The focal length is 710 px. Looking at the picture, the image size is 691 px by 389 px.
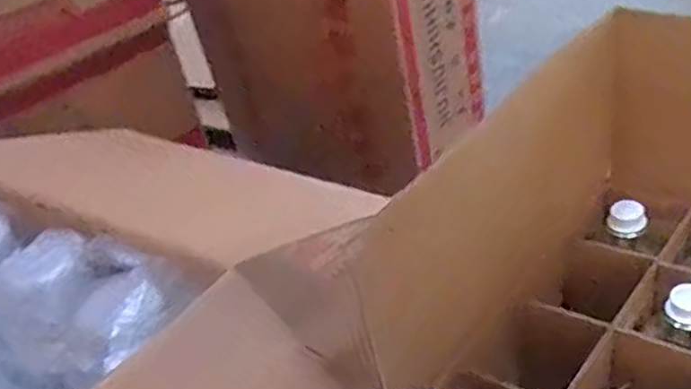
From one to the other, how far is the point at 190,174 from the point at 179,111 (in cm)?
31.7

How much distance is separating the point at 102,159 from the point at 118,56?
0.748 feet

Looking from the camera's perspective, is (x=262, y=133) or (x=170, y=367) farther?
(x=262, y=133)

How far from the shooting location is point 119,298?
0.648 m

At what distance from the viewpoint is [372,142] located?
1.498 metres

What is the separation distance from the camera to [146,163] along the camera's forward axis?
3.419 ft

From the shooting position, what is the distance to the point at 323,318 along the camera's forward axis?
2.050 feet

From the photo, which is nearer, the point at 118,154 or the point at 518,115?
the point at 518,115

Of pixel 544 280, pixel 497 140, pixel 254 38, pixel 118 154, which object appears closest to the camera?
pixel 497 140

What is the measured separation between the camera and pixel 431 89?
1318 mm

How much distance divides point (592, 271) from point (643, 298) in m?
0.069

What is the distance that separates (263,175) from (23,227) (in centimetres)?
33.2

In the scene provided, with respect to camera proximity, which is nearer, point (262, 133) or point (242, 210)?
point (242, 210)

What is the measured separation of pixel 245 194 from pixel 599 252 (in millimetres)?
512

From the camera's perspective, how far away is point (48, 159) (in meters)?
0.999

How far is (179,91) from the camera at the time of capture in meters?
1.308

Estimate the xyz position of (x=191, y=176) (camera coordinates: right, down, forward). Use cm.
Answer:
(-20.2, -2.0, 104.4)

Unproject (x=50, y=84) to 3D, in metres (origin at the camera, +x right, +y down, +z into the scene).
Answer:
(-0.406, -0.149, 1.125)

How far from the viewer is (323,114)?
150.1 cm

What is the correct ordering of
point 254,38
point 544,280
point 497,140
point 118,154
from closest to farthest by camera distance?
point 497,140
point 544,280
point 118,154
point 254,38

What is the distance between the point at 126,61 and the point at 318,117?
42.1cm

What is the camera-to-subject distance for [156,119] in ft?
4.297

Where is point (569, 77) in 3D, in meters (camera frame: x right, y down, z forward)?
(0.198, -0.101, 0.611)
